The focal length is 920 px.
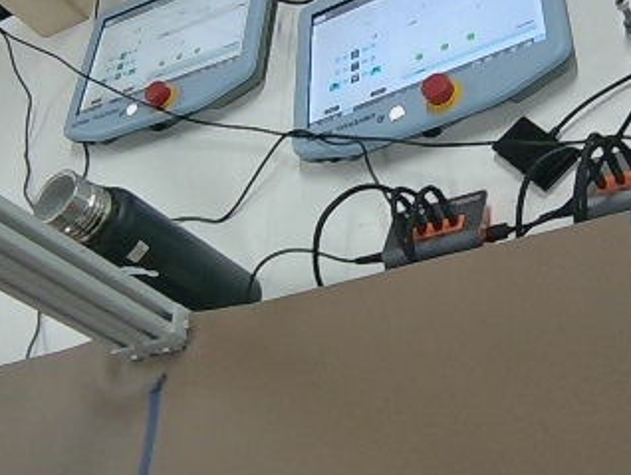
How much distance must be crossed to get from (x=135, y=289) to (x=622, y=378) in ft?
1.196

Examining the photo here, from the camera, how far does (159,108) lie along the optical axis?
107.5 cm

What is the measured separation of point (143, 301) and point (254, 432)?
0.132m

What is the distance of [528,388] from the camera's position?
0.575m

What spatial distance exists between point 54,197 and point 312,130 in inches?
10.82

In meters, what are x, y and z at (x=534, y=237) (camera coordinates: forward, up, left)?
(0.621, 0.000, -0.151)

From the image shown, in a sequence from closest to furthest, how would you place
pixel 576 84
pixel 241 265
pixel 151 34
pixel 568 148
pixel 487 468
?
pixel 487 468
pixel 568 148
pixel 576 84
pixel 241 265
pixel 151 34

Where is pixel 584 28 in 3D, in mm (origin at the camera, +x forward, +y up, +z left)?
(818, 192, -247)

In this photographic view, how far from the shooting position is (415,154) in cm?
85.8

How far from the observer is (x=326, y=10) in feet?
3.260

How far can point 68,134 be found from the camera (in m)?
1.166

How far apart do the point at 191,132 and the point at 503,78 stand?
413 millimetres

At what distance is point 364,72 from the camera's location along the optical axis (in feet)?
2.997

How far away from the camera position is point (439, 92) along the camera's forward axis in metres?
0.813

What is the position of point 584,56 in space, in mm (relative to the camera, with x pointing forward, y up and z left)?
(803, 163, -242)

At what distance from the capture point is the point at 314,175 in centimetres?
92.8

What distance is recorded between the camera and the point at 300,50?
0.985 m

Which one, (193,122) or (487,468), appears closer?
(487,468)

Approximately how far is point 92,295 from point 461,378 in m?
0.273

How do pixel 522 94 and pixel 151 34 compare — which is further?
pixel 151 34

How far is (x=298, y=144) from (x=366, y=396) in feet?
1.136

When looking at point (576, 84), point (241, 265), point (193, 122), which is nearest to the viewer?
point (576, 84)
